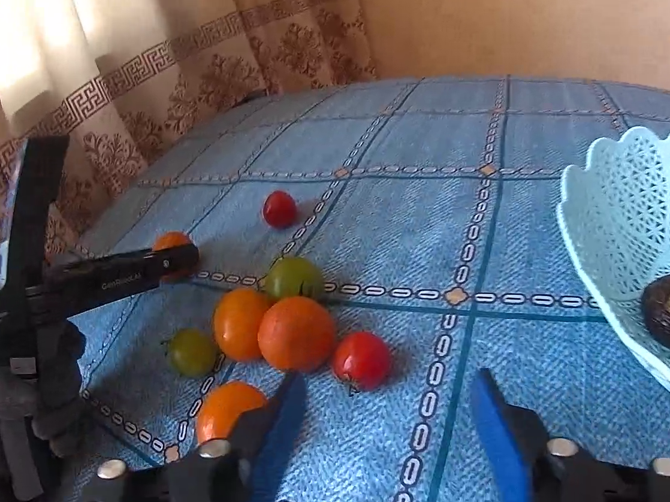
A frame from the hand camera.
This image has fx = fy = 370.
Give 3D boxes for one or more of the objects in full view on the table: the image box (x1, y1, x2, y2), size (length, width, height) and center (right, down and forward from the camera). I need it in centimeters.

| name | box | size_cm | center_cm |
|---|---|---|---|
| red tomato | [332, 332, 391, 391] | [2.4, 2.3, 2.1] | [1.3, 5.4, 16.6] |
| orange fruit | [258, 296, 336, 373] | [3.6, 2.8, 3.2] | [-1.6, 4.6, 17.9] |

